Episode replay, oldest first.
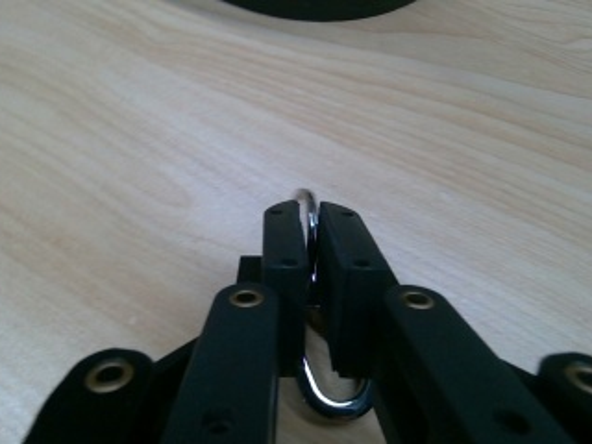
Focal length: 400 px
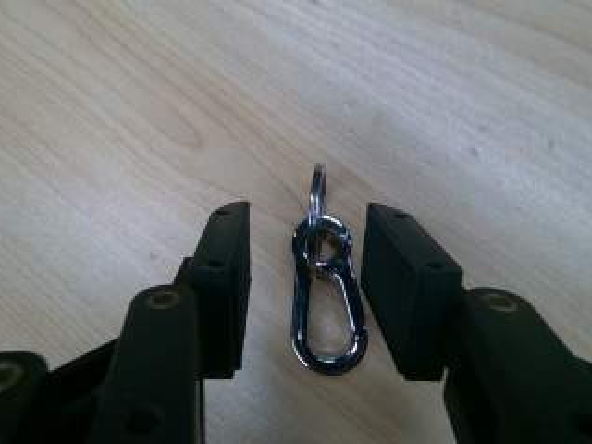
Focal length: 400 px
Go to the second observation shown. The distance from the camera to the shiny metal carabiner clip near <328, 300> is 5.0 in.
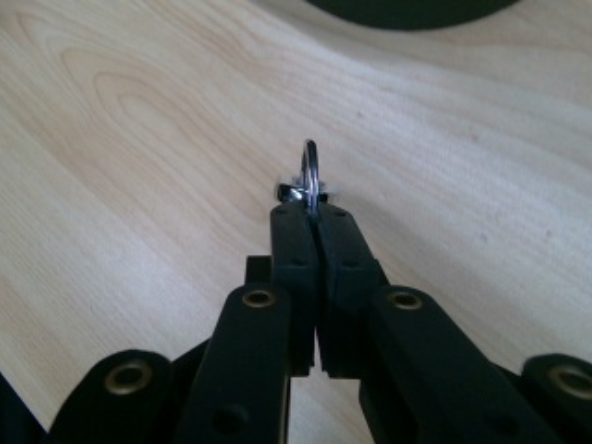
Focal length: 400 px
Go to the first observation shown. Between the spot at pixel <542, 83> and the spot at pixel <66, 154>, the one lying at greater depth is the spot at pixel <542, 83>.
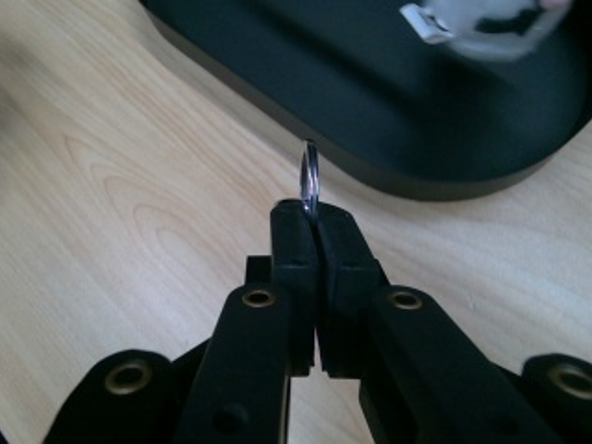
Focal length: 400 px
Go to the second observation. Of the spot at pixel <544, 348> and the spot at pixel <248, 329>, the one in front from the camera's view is the spot at pixel <544, 348>.
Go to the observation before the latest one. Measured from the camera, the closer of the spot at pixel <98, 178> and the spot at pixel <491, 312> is the spot at pixel <491, 312>.
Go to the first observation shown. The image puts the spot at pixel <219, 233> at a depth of 5.0 in.
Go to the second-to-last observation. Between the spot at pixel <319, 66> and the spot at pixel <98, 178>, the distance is 4.7 in.
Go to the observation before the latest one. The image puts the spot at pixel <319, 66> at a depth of 7.3 in.
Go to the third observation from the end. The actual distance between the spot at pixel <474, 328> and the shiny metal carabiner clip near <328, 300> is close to 2.5 in.
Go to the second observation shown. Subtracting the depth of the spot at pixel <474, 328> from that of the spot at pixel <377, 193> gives 2.4 in.
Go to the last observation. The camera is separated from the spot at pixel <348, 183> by 8.6 in.
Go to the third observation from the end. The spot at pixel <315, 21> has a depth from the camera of 5.3 in.
